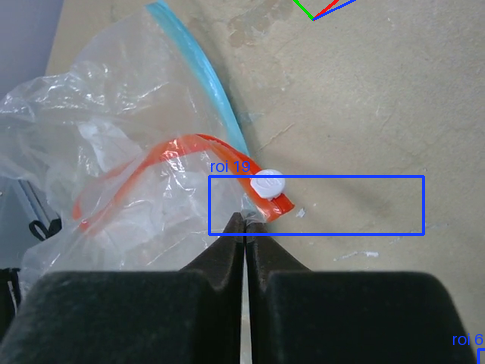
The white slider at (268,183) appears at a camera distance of 0.13 m.
